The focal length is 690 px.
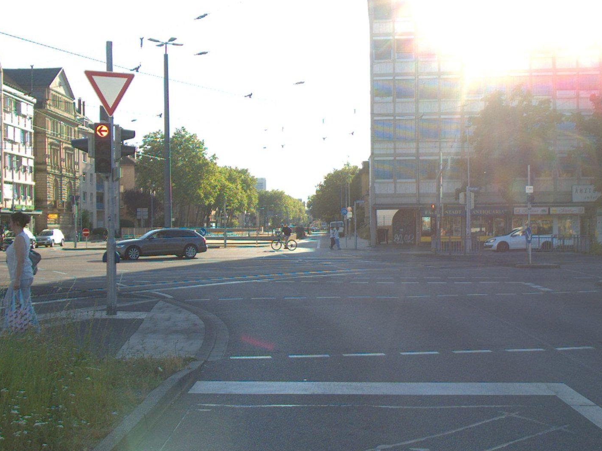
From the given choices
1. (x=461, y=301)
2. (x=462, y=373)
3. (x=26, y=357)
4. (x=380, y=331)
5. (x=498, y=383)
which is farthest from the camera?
(x=461, y=301)

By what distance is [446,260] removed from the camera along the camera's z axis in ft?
95.9

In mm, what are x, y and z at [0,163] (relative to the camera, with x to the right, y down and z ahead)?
(-31472, -6136, 73714)

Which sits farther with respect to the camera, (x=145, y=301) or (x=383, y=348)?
(x=145, y=301)

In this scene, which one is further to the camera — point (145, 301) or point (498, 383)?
point (145, 301)

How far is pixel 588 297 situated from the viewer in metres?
14.5

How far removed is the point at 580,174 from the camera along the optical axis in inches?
2100

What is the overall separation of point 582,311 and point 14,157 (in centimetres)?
7567

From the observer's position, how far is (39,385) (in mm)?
5111

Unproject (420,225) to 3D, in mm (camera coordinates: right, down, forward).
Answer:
(9529, 32, 54789)

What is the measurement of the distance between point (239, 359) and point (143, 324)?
3.51 meters

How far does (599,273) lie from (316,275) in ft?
28.6

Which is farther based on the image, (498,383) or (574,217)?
(574,217)

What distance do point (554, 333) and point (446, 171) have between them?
45.9 m

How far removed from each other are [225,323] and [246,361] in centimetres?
323

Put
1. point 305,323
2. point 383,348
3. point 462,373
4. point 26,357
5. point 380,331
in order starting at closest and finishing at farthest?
point 26,357, point 462,373, point 383,348, point 380,331, point 305,323

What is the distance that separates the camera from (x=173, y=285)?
18137 millimetres

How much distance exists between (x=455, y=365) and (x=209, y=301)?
753cm

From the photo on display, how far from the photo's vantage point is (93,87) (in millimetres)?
11767

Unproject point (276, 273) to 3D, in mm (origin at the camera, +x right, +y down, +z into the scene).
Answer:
(-801, 1493, 22736)

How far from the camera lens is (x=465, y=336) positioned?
9.64 m

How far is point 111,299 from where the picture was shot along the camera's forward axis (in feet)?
48.5

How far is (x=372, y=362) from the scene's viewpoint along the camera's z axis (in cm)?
779
